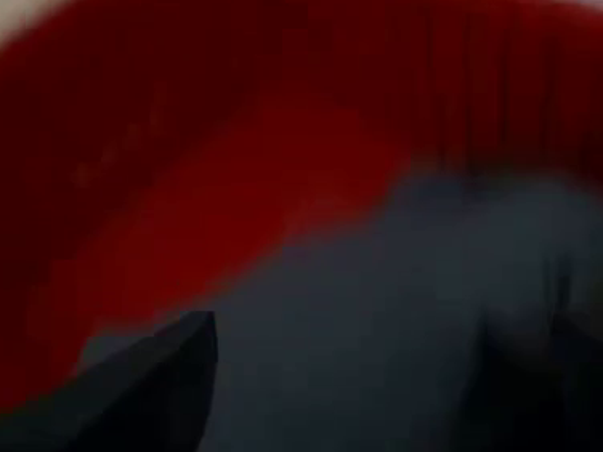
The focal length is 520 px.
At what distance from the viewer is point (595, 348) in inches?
3.38

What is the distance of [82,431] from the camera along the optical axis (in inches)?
2.44

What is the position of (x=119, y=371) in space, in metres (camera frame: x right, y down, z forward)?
(-0.027, 0.021, 0.079)

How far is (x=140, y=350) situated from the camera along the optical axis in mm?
87

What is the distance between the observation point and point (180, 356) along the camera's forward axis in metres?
0.09

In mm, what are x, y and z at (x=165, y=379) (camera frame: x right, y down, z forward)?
(-21, 24, 83)

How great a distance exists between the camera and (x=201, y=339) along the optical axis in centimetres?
9.7

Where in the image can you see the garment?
(430, 321)

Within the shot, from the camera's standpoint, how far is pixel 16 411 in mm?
66

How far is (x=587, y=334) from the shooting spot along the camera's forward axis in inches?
3.52

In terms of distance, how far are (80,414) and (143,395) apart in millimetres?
11

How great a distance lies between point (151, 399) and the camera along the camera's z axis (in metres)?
0.08
